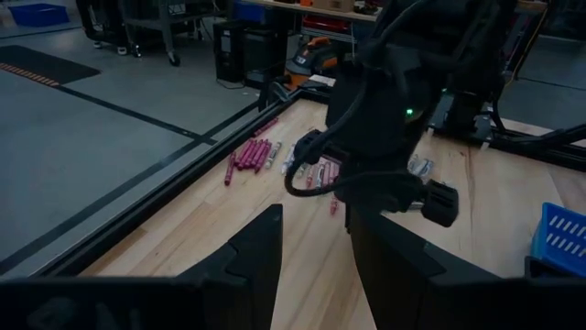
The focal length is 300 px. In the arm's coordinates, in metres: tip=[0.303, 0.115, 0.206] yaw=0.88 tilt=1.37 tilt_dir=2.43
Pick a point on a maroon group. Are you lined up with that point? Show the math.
Maroon group: pixel (252, 157)
Spot straight below the gripper: below the picture
Offset right in the picture: about -0.068 m
Offset up in the picture: about 0.349 m
Picture right, in the arm's axes = (cos(yaw), sin(yaw)) = (cos(0.88), sin(0.88)) = (0.637, 0.771)
Picture up, in the arm's axes = (-sin(yaw), cos(yaw)) = (-0.771, 0.637)
Move = offset right * picture right + offset up * picture up = -0.068 * (0.637, 0.771) + 0.349 * (-0.771, 0.637) = (-0.312, 0.170) m
Goal = tip + move = (0.303, 0.115) + (-0.312, 0.170) = (-0.009, 0.285) m
Length of the move = sqrt((-0.312)^2 + 0.170^2) = 0.355 m
Lined up (within 0.02 m)? 0.355 >= 0.02, so no
